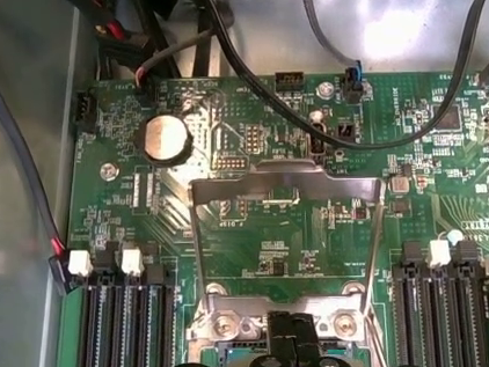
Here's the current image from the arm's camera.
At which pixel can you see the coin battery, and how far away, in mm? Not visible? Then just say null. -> [166, 137], 194mm
